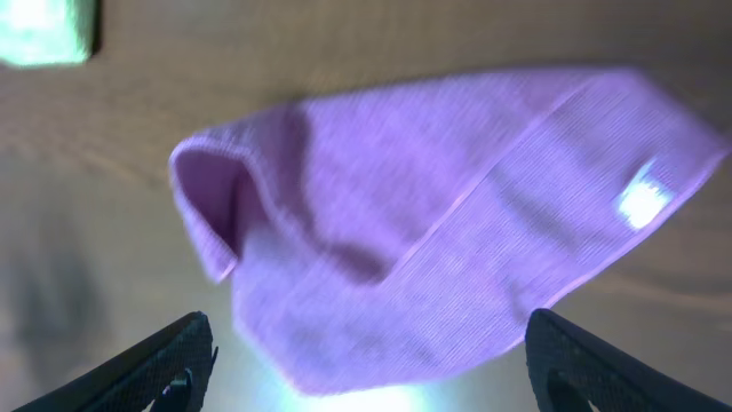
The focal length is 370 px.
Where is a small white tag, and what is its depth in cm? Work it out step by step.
Position in the image: (644, 199)
Endpoints: (625, 217), (658, 181)
Size in the image = √((658 − 625)² + (217 − 181)²) = 49 px
Physical size ≈ 2.6 cm
Depth = focal length × physical size ÷ size in the image = 370 × 2.6 ÷ 49 = 19.6 cm
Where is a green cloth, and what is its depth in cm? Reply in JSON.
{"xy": [47, 26], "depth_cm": 34.7}
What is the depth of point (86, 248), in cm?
37.9
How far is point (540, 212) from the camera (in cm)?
22.7
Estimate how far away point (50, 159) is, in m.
0.398
